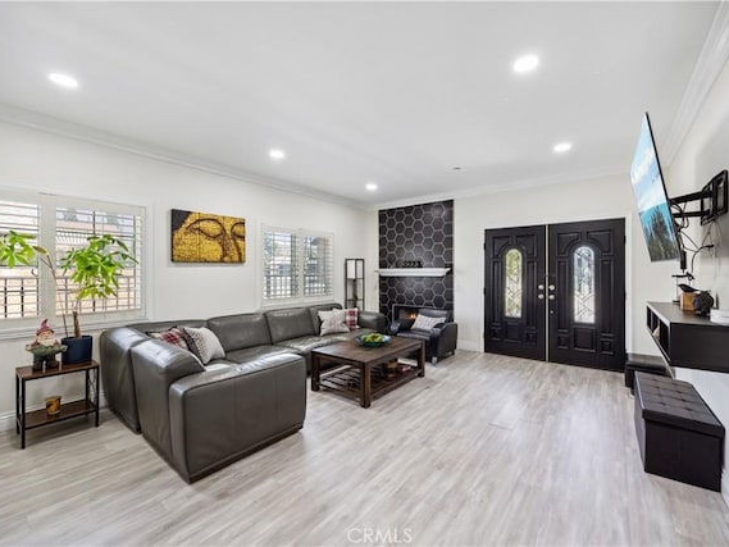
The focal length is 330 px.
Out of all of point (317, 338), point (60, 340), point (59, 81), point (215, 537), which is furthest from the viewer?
point (317, 338)

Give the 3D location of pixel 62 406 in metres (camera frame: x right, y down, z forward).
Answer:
(-2.60, 1.15, 2.97)

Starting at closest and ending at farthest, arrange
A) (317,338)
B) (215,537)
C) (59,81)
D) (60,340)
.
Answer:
(215,537) → (59,81) → (60,340) → (317,338)

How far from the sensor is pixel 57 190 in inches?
121

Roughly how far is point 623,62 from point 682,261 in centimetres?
132

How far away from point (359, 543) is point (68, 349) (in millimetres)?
2788

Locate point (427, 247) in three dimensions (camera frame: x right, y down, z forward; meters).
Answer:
(1.15, -0.46, 5.96)

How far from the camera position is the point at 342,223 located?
6121 mm

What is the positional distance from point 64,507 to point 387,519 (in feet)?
5.93

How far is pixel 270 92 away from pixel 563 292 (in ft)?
14.3

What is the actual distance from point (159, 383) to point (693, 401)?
3.63 m

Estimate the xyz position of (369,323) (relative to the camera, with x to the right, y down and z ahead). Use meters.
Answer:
(0.10, 0.80, 5.32)

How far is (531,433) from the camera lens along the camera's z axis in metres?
2.68

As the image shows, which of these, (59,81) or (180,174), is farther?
(180,174)

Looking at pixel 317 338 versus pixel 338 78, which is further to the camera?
pixel 317 338

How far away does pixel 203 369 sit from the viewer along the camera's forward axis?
2325mm

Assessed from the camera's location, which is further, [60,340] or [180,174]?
[180,174]

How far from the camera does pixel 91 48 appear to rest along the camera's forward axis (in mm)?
2079

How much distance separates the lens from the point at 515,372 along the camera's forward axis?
14.1 feet

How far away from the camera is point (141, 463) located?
92.2 inches

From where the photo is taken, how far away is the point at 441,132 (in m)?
3.24

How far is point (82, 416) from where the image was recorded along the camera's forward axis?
3.05m

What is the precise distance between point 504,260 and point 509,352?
142cm
